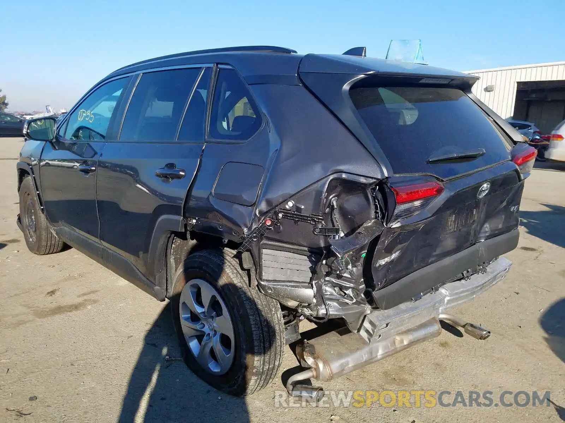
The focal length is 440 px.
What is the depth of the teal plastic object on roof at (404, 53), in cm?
414.1
